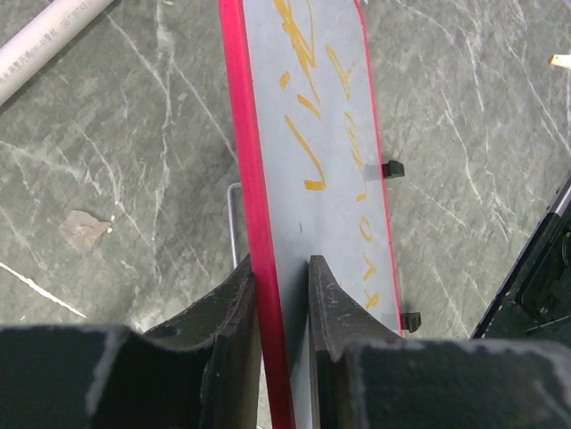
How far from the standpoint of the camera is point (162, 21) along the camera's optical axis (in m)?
0.35

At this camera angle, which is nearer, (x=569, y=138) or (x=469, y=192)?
(x=469, y=192)

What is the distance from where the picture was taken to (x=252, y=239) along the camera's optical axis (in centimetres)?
11.5

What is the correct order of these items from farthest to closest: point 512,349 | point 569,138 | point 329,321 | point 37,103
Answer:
point 569,138 > point 37,103 > point 329,321 > point 512,349

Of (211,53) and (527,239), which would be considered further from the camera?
(527,239)

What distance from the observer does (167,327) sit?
0.08 meters

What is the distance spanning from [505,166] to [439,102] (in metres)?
0.11

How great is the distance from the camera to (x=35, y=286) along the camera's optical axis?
319mm

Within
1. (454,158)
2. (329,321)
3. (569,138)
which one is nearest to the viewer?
(329,321)

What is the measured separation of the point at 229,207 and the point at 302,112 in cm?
21.1

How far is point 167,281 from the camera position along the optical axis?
34.2 cm

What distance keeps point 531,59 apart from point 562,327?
320 millimetres

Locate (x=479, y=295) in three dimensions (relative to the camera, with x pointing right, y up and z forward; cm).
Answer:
(21.6, -9.0, 41.6)

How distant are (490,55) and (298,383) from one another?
0.45 metres

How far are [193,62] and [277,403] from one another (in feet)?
1.04

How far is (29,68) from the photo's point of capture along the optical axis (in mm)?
304

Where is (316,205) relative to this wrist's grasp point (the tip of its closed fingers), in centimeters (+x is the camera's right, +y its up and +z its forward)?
(1.1, 2.2, 0.9)

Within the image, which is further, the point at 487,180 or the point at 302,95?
the point at 487,180

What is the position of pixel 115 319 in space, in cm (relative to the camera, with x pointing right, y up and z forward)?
(-14.4, -8.9, 33.3)

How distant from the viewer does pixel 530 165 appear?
436mm

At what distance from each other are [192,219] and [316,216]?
21.3 centimetres

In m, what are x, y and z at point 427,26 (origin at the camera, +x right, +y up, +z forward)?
(0.154, 0.203, 0.408)

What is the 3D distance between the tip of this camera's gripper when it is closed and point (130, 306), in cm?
23.7

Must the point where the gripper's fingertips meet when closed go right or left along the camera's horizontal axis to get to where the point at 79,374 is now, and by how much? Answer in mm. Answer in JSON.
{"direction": "left", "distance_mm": 19}

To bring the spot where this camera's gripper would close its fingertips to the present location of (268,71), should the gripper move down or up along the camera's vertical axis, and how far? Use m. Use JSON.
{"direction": "up", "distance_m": 0.065}

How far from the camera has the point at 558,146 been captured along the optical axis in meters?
0.45

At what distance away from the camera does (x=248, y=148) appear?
115mm
